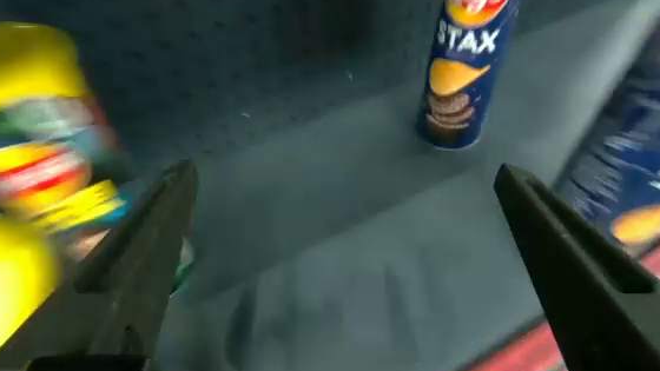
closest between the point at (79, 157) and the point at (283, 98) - the point at (79, 157)
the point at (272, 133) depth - 42.5 centimetres
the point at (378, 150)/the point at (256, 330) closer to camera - the point at (256, 330)
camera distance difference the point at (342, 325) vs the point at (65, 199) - 8.6 centimetres
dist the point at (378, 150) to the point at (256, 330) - 21.5 centimetres
